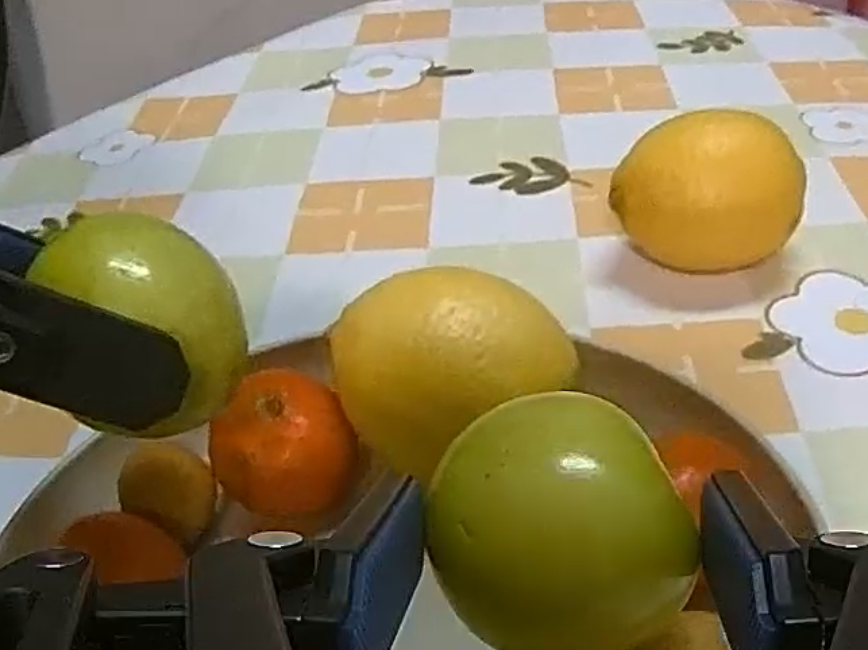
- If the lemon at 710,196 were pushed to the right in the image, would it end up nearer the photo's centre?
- no
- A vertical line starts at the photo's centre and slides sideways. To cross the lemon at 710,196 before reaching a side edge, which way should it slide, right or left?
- right
